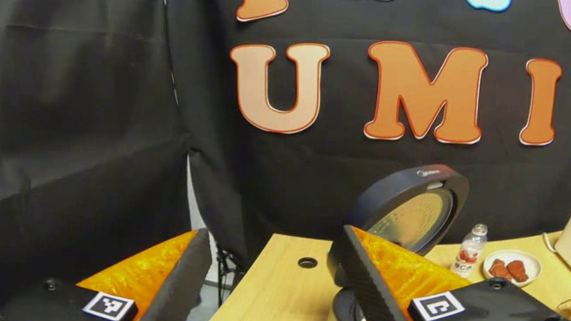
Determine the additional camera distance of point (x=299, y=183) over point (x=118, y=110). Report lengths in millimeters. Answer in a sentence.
It's 292mm deeper.

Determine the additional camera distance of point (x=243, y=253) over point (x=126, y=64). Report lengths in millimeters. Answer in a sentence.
It's 557mm deeper.

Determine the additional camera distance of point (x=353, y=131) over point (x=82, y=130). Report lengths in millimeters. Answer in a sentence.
It's 274mm deeper.

